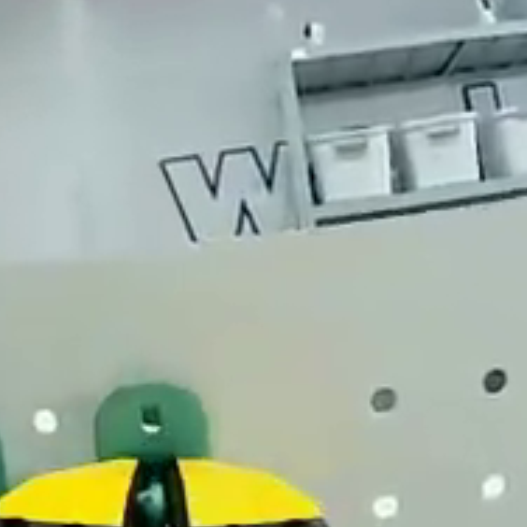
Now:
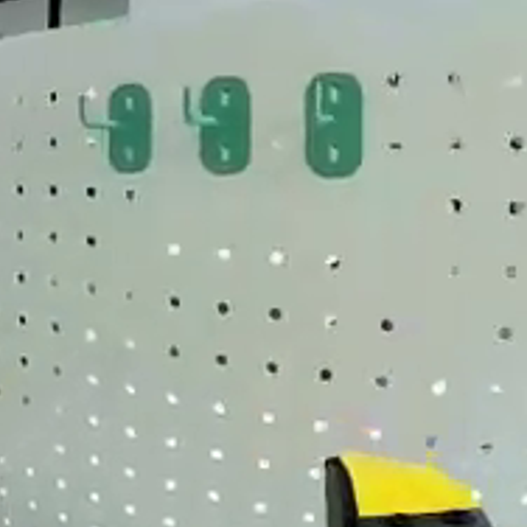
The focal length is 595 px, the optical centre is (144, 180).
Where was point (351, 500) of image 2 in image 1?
on the gripper
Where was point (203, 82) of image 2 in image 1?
out of view
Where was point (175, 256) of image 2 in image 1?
out of view
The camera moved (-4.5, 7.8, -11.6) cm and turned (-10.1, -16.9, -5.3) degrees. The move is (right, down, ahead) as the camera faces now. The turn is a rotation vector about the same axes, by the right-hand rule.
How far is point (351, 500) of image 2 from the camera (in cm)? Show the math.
In image 1: it moves with the camera, so can't triangulate
Depth by eye: about 8.3 cm
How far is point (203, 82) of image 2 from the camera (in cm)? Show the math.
In image 1: out of view, so can't triangulate
Depth by eye: about 27.6 cm
